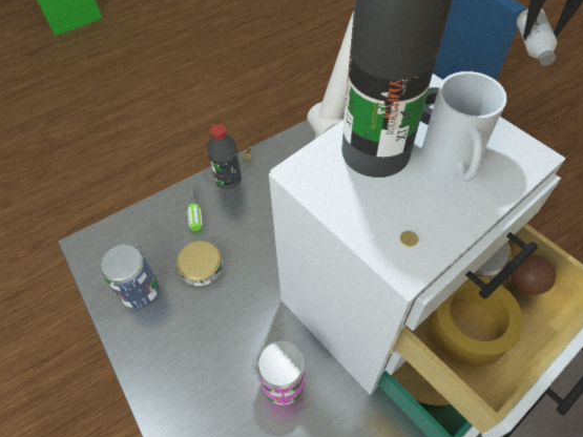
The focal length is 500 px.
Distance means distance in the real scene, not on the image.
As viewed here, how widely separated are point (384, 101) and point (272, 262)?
1.765 ft

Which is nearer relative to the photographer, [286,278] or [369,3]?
[369,3]

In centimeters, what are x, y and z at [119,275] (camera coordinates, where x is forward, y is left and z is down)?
(85.4, 29.3, 9.7)

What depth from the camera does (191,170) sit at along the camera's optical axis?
2.104 m

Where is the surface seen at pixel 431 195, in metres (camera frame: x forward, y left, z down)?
(0.605, -0.167, -0.027)

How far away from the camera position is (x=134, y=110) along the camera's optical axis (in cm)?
230.5

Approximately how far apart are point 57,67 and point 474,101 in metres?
2.412

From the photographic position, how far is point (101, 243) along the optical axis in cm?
102.8

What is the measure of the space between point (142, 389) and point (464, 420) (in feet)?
1.765

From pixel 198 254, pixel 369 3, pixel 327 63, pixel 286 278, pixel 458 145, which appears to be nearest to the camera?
pixel 369 3

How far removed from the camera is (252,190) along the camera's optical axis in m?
1.092

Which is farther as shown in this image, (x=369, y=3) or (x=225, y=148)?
(x=225, y=148)

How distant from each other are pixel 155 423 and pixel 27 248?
135.5 cm

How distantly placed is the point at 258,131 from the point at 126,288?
144.1 cm

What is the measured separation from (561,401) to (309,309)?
1.243 ft

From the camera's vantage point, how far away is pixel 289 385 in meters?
0.759

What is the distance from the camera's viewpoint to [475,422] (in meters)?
0.628

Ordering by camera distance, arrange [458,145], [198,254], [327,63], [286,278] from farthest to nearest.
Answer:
[327,63], [198,254], [286,278], [458,145]

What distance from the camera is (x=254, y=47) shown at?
8.285 feet

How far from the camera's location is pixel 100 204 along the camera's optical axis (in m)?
2.021

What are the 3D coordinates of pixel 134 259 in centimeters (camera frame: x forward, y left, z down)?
(87.0, 27.1, 7.2)

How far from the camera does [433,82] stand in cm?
71.1
